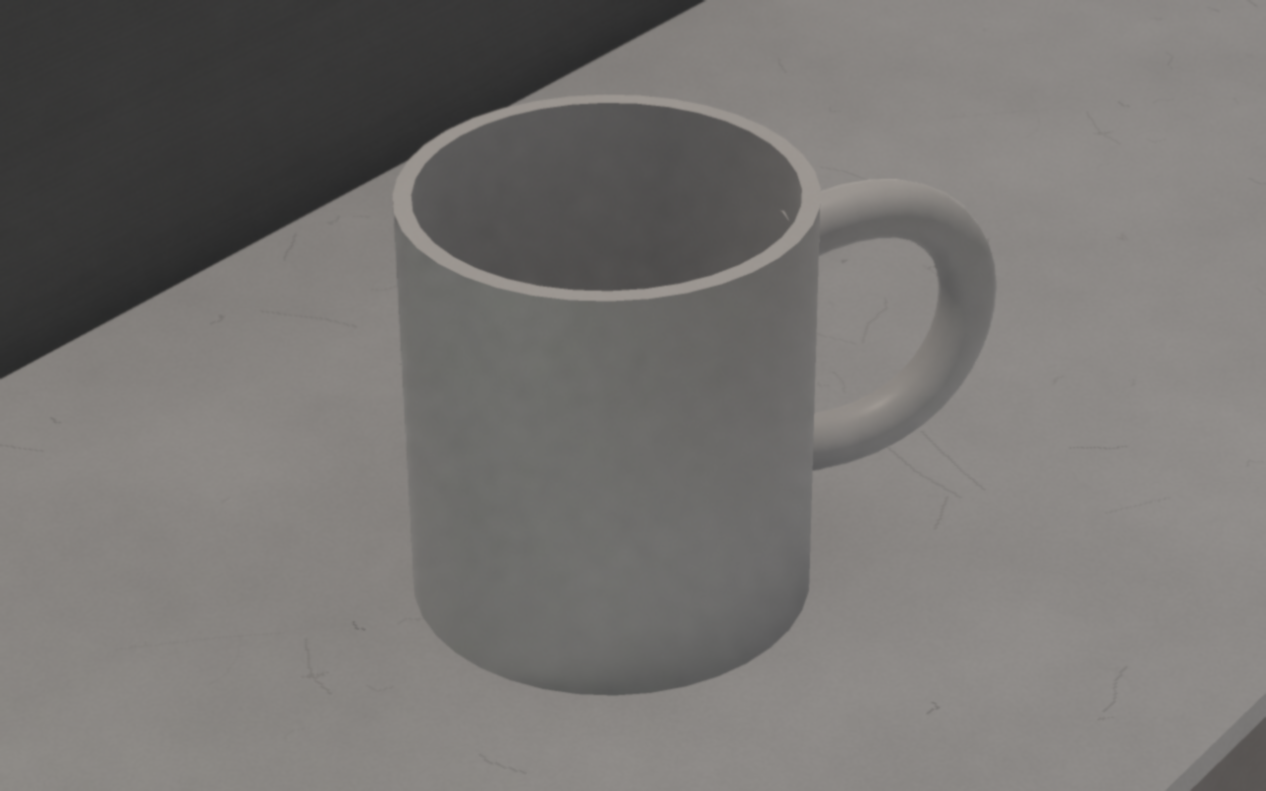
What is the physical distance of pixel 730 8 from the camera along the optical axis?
73.7 centimetres

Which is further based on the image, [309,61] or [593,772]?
[309,61]

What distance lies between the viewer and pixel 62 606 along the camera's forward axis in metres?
0.539

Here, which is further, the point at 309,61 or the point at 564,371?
the point at 309,61

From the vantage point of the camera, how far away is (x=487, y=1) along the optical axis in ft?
2.220

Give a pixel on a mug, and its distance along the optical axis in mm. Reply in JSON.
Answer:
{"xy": [644, 409], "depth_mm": 487}

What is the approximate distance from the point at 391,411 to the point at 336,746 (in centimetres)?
10.0

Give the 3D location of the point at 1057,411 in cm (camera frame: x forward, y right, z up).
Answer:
(58.8, 7.9, -0.3)

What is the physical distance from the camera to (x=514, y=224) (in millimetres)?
539

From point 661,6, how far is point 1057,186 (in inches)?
4.52

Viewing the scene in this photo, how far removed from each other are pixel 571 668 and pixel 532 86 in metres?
0.218

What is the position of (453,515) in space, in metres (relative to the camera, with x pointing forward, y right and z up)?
(0.511, -0.029, -0.020)

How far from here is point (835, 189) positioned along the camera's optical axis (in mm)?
523

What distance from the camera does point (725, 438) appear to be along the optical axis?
19.53 inches

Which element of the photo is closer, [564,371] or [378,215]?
[564,371]

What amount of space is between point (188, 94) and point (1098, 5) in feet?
0.766

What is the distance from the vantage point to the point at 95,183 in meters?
0.603

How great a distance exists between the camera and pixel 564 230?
544mm
